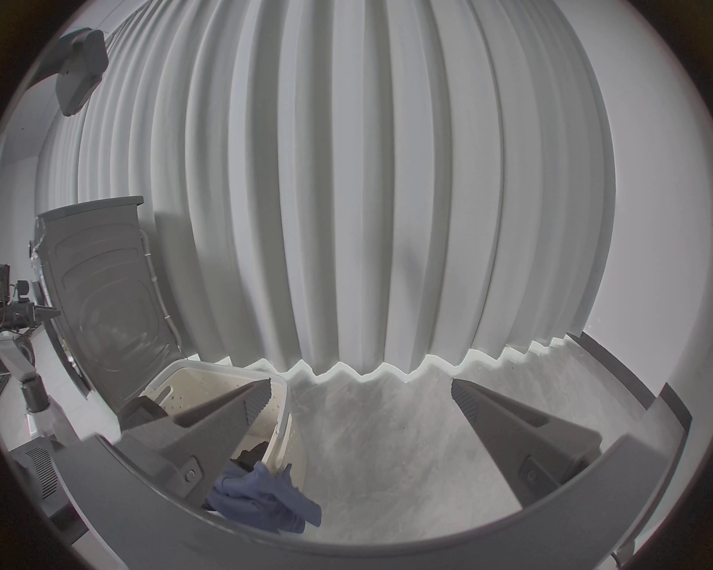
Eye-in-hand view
Let me know the depth of the spot at pixel (351, 196).
Around 57.3 centimeters.
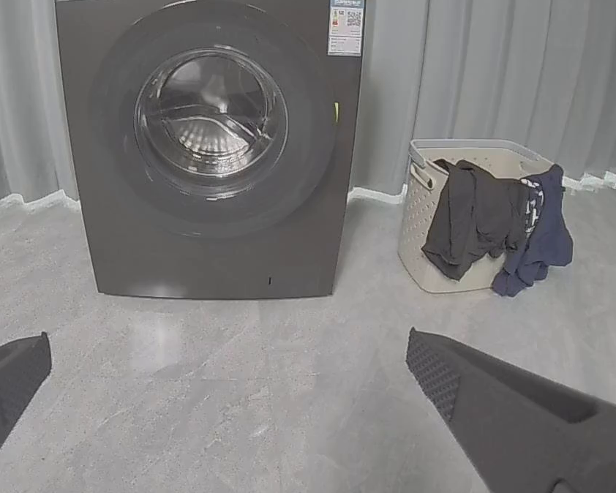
Let me know the depth of the spot at pixel (339, 405).
Around 76.1 centimeters.
